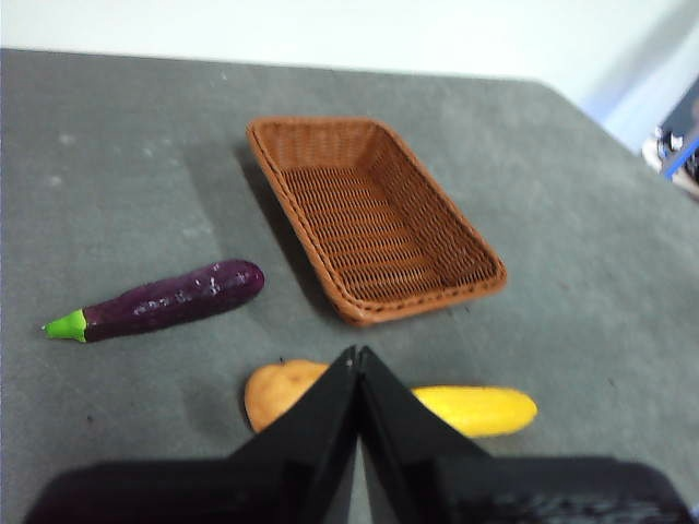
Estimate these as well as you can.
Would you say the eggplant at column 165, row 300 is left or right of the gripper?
left
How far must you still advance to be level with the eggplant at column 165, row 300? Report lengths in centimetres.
about 25 centimetres
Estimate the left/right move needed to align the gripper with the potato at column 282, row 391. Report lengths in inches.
left by 2 inches
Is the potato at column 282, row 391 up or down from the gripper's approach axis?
down
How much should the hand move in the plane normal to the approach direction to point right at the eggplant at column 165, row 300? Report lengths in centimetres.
left by 15 centimetres; down by 10 centimetres
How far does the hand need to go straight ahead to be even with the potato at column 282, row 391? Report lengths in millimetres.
about 181 millimetres
